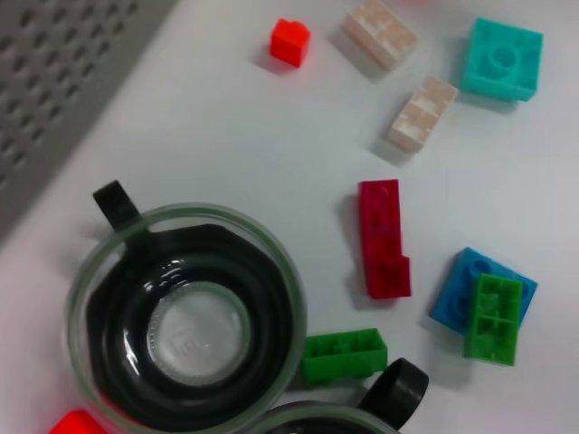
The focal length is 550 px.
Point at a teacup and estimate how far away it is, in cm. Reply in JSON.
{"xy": [185, 316], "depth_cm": 21.8}
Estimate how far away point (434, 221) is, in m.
0.237
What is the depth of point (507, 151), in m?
0.249
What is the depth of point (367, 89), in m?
0.255
